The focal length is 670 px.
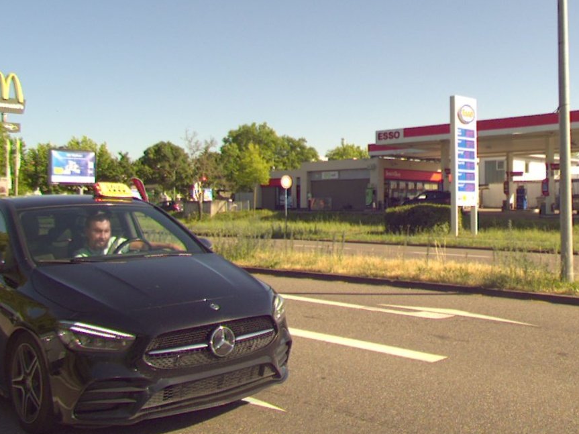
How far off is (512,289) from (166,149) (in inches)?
2666

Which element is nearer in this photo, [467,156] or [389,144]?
[467,156]

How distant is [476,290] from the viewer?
9759 mm

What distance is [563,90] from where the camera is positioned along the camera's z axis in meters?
9.30

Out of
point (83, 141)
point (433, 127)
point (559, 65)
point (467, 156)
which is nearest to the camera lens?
point (559, 65)

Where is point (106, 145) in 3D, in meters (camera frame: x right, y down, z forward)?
(-19.03, -7.39, 73.98)

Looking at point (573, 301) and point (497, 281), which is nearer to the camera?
point (573, 301)

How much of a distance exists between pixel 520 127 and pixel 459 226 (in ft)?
28.0

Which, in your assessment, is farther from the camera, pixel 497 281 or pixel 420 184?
pixel 420 184

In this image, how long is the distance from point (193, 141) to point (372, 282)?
124 feet

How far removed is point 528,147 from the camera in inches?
1817

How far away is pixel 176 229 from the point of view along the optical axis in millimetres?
6011

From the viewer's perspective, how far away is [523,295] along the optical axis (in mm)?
9132

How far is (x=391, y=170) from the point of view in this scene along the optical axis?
55121 mm

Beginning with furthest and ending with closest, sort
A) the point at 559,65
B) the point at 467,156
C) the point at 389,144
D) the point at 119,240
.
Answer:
1. the point at 389,144
2. the point at 467,156
3. the point at 559,65
4. the point at 119,240

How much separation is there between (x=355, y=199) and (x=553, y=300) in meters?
47.9

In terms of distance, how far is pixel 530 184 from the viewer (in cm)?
6144

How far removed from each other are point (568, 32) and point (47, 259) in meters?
7.75

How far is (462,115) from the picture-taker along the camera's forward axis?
30399mm

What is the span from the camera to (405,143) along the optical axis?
4339 cm

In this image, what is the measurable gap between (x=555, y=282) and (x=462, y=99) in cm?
2281

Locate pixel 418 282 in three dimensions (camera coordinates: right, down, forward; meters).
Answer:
(2.07, 1.02, 10.55)

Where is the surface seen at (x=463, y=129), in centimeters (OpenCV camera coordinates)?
(824, -400, 3069)
